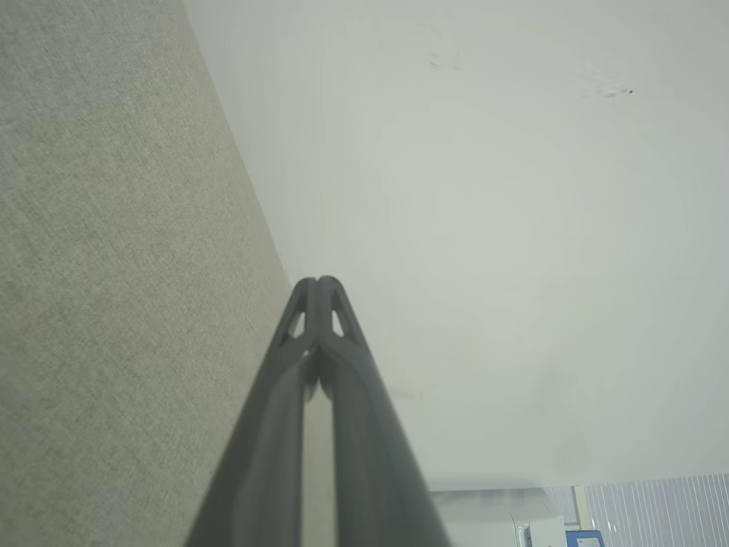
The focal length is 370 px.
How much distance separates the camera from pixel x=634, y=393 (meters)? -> approx. 0.932 meters
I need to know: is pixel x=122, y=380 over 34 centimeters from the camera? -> no
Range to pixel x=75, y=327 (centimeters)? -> approx. 15.6 centimeters
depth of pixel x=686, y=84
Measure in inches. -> approx. 21.4 inches
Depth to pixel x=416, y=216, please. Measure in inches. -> approx. 25.9 inches
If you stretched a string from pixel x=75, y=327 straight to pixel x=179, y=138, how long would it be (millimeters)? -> approx. 159 millimeters
